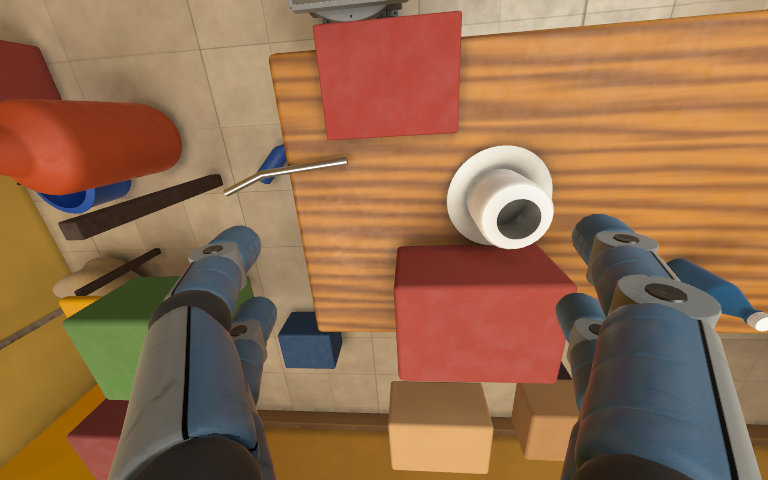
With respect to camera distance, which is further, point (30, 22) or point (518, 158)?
point (30, 22)

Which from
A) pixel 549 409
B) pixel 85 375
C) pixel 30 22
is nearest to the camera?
pixel 549 409

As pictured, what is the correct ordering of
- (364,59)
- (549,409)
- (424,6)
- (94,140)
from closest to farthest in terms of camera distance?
(364,59), (549,409), (94,140), (424,6)

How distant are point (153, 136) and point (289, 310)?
1.123 metres

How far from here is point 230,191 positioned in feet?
2.282

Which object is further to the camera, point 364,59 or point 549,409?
point 549,409

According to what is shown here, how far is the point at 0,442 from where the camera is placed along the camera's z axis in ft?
4.958

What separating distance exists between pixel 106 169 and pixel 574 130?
1.521 meters

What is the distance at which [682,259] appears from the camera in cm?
69.5

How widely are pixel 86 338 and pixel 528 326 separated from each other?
2.850 ft

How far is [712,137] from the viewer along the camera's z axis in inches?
23.63

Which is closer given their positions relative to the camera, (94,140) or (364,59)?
(364,59)

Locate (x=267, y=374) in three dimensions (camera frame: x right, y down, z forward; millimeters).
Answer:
(-816, 942, 2072)

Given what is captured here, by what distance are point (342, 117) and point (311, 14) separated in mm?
794

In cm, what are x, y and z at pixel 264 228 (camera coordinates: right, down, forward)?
(-65.6, -6.3, 162.6)

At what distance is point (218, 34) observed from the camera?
1276 millimetres

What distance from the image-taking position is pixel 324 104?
0.613 meters

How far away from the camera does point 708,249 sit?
692mm

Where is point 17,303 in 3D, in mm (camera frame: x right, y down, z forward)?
(-1969, 341, 1590)

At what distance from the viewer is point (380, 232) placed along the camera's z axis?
2.423ft

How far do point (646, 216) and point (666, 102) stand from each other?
0.239 metres

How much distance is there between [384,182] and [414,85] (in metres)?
0.209

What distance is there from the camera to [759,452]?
1809 millimetres
